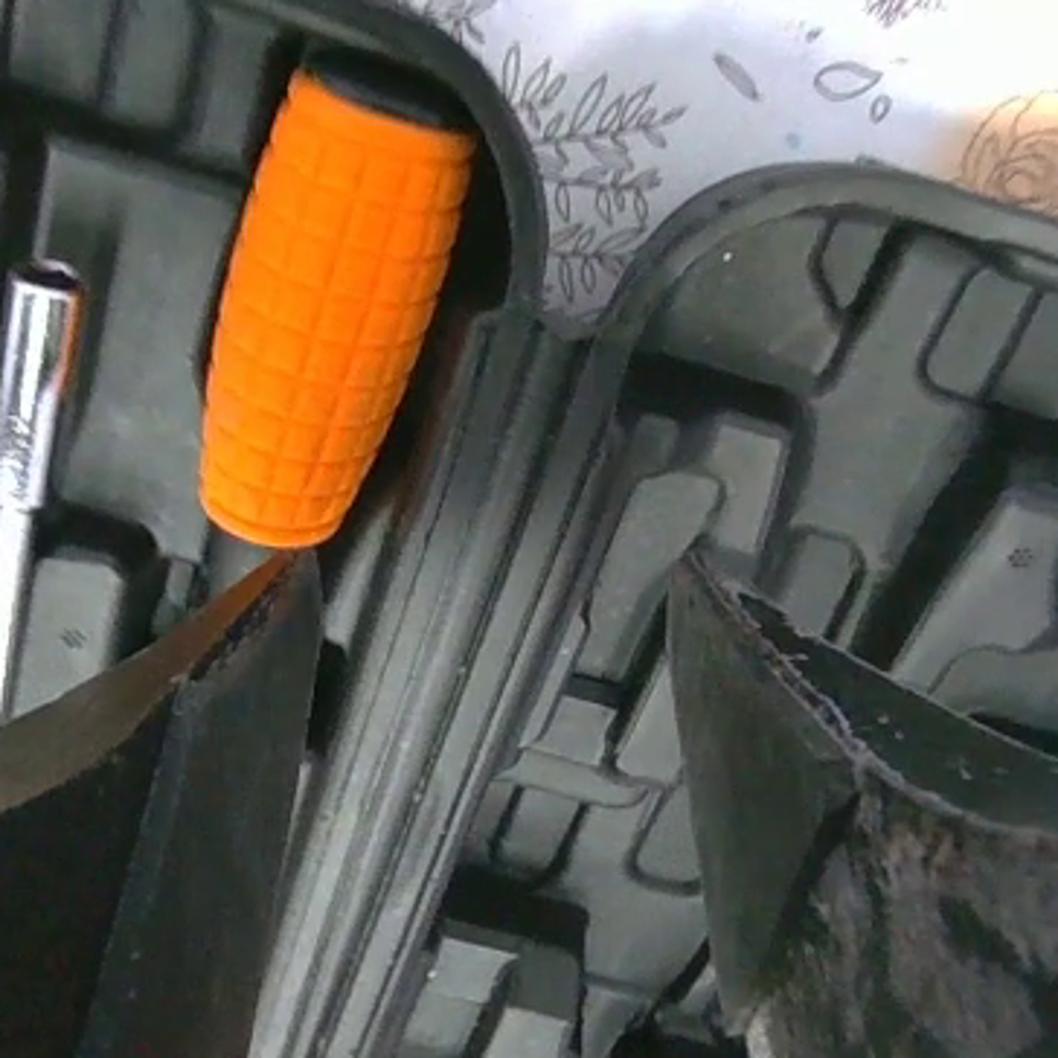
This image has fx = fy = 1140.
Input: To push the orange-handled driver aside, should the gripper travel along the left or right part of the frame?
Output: left
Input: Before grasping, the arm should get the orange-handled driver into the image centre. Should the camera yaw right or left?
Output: left
